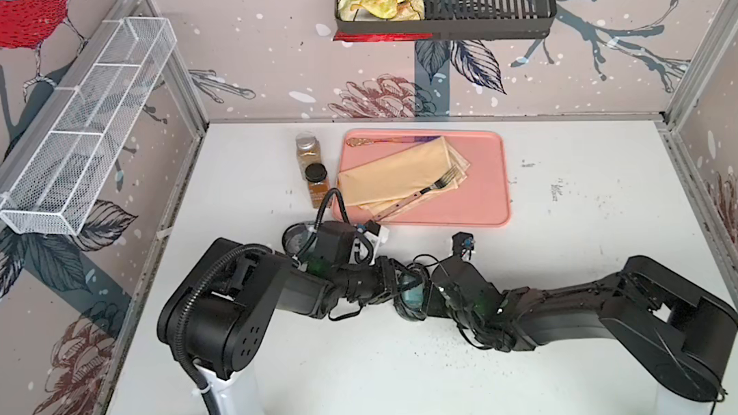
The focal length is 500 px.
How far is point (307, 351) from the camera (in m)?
0.878
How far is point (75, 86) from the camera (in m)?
0.782
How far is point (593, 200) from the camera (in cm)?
107.7
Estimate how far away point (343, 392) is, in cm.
83.5
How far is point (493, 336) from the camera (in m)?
0.692
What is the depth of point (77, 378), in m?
0.830
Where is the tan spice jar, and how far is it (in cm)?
(307, 148), 104.6 cm
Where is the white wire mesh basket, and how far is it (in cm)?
(126, 57), 91.0 cm
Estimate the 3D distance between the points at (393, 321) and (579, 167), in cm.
55.3
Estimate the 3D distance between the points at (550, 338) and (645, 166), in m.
0.655
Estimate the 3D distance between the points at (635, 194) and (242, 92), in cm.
94.3
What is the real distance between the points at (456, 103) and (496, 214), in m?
0.333
